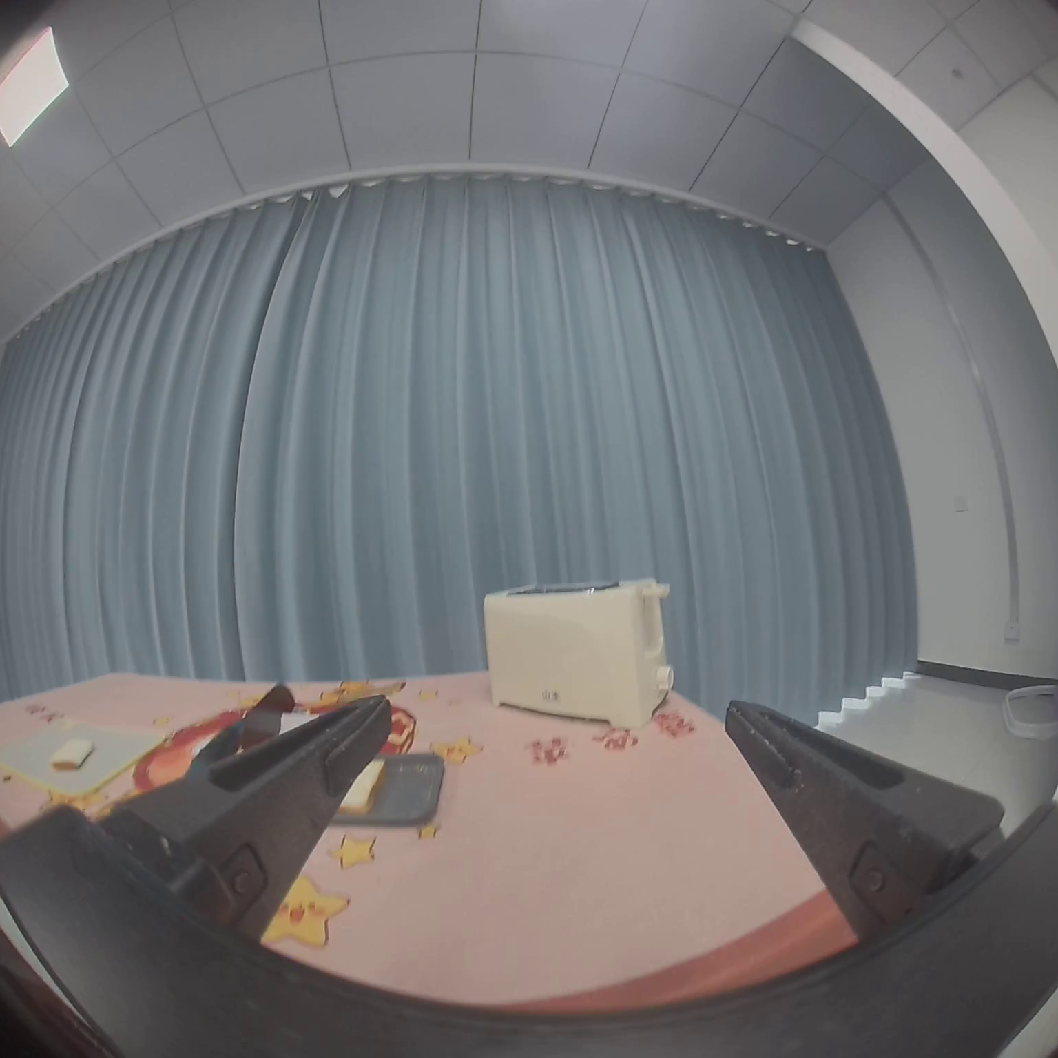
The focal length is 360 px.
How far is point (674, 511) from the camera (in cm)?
132.3
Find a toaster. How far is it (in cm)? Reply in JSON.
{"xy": [577, 651], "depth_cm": 40.5}
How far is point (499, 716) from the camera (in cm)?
44.2
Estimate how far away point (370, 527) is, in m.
1.09
